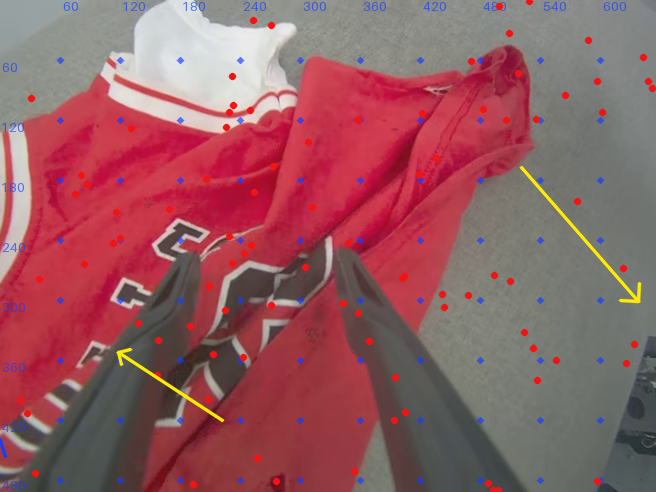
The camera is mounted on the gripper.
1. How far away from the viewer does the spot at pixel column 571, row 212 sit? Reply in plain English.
The estimated depth of the spot at pixel column 571, row 212 from the camera is 23.3cm.
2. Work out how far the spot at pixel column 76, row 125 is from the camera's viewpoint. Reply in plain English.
The spot at pixel column 76, row 125 lies at roughly 17.1cm from the camera.
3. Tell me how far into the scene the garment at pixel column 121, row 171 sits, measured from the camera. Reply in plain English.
Relative to the camera, the garment at pixel column 121, row 171 sits at a depth of 17.4cm.
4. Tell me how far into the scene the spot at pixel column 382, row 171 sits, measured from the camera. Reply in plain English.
The picture puts the spot at pixel column 382, row 171 at a depth of 19.7cm.
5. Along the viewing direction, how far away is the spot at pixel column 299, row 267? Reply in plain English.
In camera coordinates, the spot at pixel column 299, row 267 has a depth of 15.8cm.
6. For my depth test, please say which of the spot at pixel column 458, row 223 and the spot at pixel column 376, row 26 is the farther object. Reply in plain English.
In terms of distance to the camera, between the spot at pixel column 458, row 223 and the spot at pixel column 376, row 26 the larger belongs to the spot at pixel column 376, row 26.
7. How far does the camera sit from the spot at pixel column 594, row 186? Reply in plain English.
The distance from the camera to the spot at pixel column 594, row 186 is 24.6cm.
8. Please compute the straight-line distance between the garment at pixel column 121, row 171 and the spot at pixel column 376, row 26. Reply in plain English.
The garment at pixel column 121, row 171 and the spot at pixel column 376, row 26 are 21.5cm apart.
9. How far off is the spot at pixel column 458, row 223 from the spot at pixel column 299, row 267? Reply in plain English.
Straight-line distance, the spot at pixel column 299, row 267 to the spot at pixel column 458, row 223: 9.8cm.
